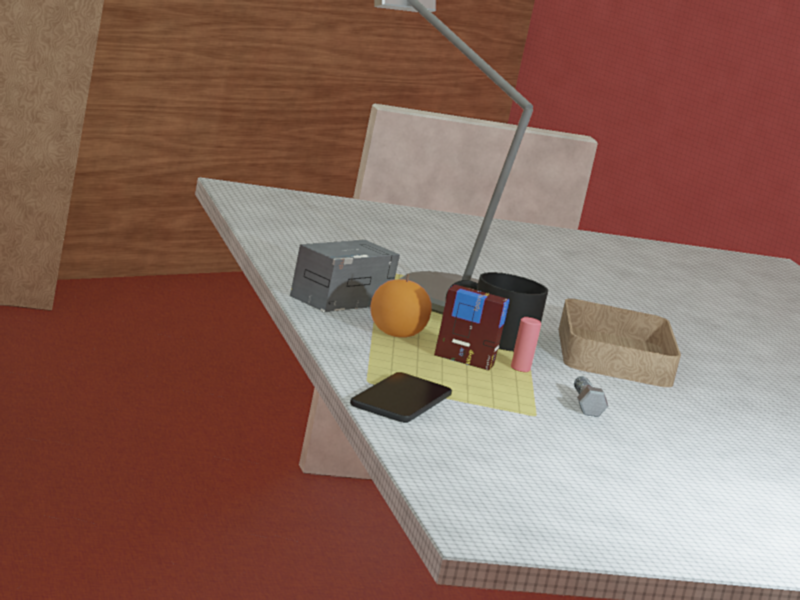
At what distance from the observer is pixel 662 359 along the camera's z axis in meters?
2.73

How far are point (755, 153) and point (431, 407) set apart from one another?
10.918 feet

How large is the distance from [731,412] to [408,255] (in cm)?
62.1

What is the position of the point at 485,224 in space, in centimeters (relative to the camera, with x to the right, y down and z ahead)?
(11.3, -10.0, 287.4)

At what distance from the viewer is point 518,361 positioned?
2673mm

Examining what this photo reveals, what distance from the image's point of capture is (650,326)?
291.7 cm

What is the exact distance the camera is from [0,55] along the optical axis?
4.83 metres

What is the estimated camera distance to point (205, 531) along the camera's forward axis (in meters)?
3.96

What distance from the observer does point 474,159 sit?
4233 mm

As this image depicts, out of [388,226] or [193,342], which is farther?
[193,342]

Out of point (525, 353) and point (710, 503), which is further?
point (525, 353)

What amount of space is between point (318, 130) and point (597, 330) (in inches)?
114.00

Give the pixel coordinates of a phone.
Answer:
[401,397]

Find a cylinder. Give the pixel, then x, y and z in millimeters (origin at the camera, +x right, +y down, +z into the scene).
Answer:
[525,344], at (154, 55, 2666)

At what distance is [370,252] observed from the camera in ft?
9.20

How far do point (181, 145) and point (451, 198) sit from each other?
1.36 metres

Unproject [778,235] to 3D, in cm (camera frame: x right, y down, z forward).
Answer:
(97.7, -16.6, 559.0)

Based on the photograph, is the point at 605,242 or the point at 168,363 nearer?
the point at 605,242

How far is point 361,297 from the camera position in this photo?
2.80 m
